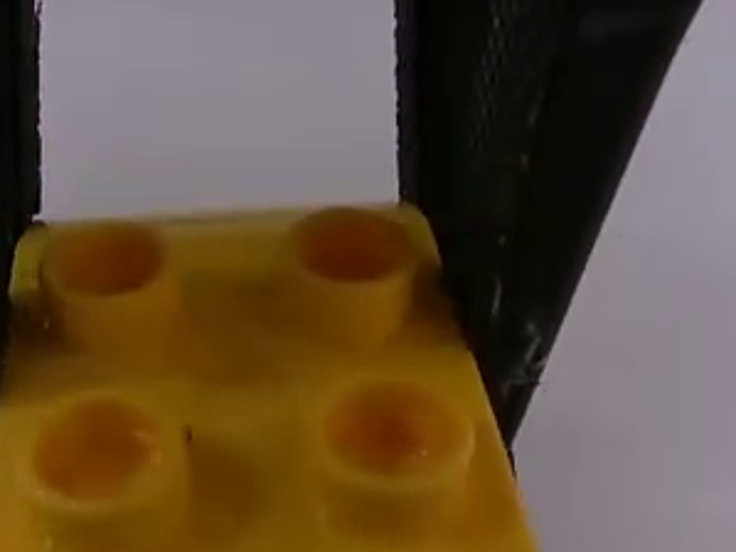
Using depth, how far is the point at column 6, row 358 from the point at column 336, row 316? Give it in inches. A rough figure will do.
1 in
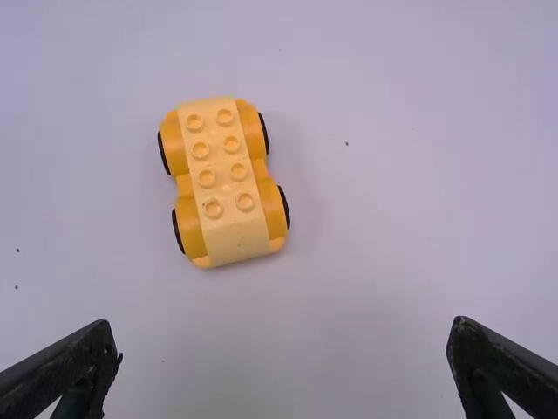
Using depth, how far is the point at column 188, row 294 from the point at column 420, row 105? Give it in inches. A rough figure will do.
8 in
